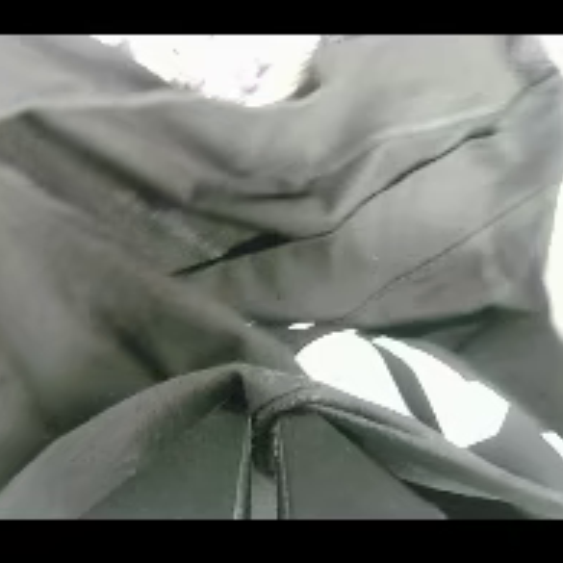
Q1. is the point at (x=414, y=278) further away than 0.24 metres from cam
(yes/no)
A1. yes

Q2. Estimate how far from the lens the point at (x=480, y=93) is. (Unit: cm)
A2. roughly 50.1 centimetres

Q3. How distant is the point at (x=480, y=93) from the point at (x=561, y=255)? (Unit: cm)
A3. roughly 16.5 centimetres

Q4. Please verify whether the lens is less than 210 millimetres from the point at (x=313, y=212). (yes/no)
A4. no

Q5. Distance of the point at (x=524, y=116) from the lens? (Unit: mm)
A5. roughly 528 millimetres

